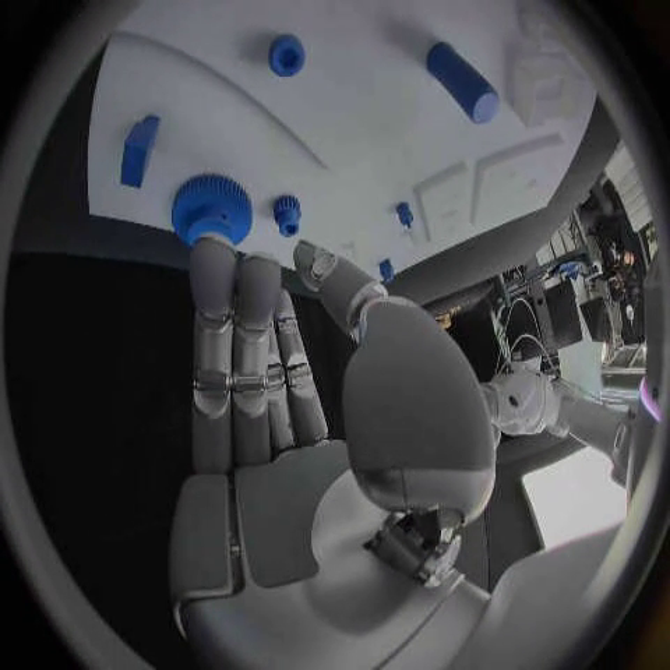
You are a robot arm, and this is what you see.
The actual distance between point 332,126 and the blue toothed wheel at 212,210 is close to 3.3 inches.
Of the smaller blue gear at 286,212 and the blue toothed wheel at 212,210, the one sitting further away is the smaller blue gear.
The camera is separated from point 445,246 by 10.0 inches.
